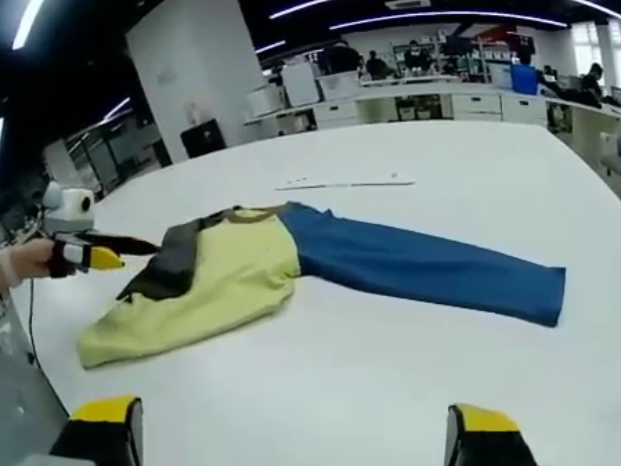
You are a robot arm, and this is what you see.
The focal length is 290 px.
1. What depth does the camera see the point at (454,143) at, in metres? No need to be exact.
0.64 m
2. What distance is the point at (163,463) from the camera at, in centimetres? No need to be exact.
16 cm
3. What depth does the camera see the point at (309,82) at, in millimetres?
2283 mm
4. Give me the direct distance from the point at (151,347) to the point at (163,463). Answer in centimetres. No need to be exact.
14 cm
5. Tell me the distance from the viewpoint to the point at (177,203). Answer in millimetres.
773 mm
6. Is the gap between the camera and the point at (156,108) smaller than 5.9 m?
yep
